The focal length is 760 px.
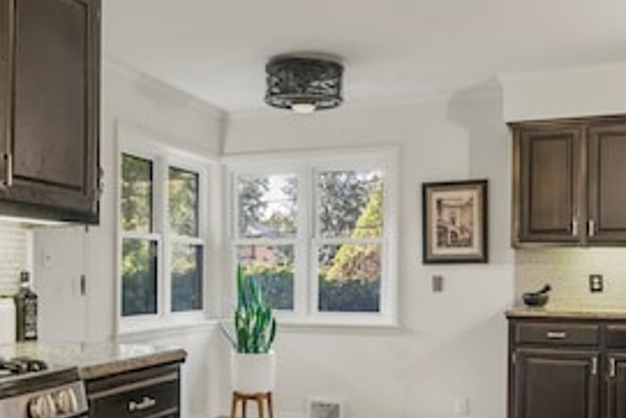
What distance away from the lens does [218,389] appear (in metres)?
6.06

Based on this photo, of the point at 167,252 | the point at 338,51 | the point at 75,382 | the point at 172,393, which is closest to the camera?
the point at 75,382

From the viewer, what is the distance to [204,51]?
15.4ft

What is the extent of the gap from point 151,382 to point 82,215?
0.68 metres

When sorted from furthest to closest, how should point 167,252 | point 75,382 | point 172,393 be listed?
point 167,252 → point 172,393 → point 75,382

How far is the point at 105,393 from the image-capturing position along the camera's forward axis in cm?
214

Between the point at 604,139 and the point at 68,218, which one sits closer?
the point at 68,218

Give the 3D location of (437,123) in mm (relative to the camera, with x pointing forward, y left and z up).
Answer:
(5837, -923, 619)

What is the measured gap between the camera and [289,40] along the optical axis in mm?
4501

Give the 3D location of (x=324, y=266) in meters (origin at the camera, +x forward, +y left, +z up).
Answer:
(6.16, -0.09, -0.48)

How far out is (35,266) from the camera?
4043mm

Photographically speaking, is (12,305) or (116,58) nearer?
(12,305)

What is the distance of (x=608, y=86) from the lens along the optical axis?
16.7ft

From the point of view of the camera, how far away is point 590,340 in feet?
15.7

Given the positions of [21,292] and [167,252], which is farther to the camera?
[167,252]

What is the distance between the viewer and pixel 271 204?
20.7 ft

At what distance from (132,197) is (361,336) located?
2.05 m

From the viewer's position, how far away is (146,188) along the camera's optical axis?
214 inches

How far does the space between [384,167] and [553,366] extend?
2.01 metres

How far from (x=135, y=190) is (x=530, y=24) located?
2.73 metres

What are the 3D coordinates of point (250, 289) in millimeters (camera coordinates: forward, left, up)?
(5706, 477, -620)

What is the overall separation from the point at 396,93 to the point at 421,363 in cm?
202

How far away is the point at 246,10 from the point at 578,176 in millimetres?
2499
